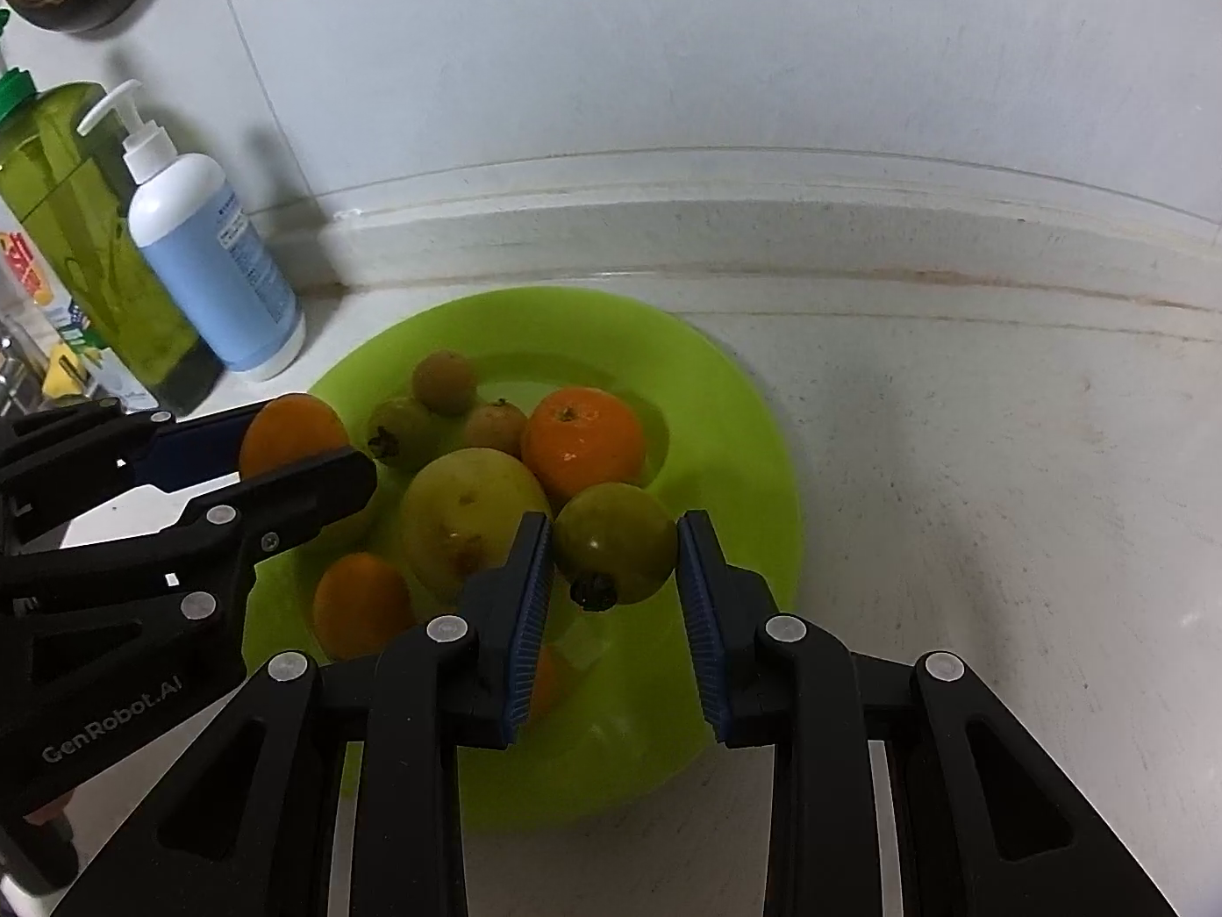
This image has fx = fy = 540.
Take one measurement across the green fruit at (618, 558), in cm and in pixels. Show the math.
Actual span ~ 2.8 cm
Endpoints: (599, 485), (631, 605)
Span in the image = sqrt((631 - 599)**2 + (605 - 485)**2) = 124 px
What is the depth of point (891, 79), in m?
0.19
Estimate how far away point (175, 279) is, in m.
0.20
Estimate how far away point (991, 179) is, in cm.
20.7
